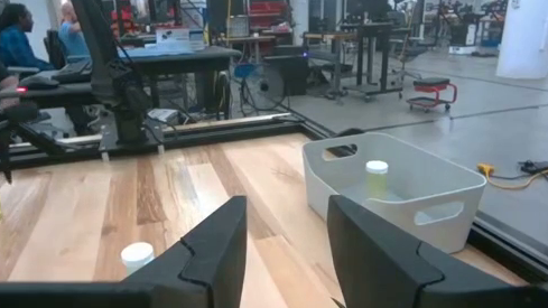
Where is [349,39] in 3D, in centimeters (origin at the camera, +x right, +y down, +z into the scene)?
(83.3, -127.8, 407.7)

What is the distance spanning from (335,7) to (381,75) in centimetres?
96.4

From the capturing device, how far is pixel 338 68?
13.633ft

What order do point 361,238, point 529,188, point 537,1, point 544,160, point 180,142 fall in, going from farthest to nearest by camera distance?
point 537,1 > point 544,160 > point 529,188 > point 180,142 > point 361,238

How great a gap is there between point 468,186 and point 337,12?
13.964ft

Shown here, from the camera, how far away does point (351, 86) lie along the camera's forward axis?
431.4 cm

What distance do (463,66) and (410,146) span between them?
16.613ft

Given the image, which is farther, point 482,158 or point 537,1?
point 537,1

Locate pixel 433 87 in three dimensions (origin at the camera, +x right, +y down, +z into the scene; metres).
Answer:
(1.790, -0.749, 4.177)

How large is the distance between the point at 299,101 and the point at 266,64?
74.4 centimetres

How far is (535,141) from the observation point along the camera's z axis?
3.139 meters

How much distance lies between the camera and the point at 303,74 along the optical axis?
4020 millimetres

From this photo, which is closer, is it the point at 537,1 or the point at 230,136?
the point at 230,136

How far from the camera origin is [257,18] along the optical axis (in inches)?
150.53

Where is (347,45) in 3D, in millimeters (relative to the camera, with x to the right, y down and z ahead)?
(867, -1286, 4314)

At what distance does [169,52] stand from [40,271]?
0.984 meters

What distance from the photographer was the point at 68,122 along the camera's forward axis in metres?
1.137

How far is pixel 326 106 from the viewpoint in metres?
4.009

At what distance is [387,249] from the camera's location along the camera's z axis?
0.073 meters

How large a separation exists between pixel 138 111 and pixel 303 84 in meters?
3.483

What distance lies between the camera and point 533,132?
3338 mm

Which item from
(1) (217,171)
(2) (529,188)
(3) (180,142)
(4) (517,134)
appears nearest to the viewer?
(1) (217,171)

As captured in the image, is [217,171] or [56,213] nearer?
[56,213]
